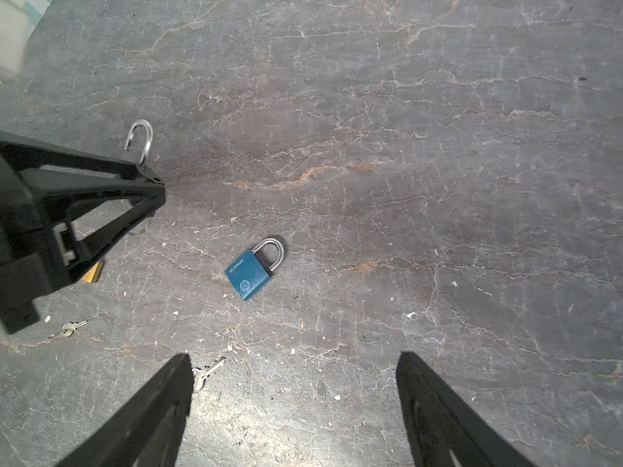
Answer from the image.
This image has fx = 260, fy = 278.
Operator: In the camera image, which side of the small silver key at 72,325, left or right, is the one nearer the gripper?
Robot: right
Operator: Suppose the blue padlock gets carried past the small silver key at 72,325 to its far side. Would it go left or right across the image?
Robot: left
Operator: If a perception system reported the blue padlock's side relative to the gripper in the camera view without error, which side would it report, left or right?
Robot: left
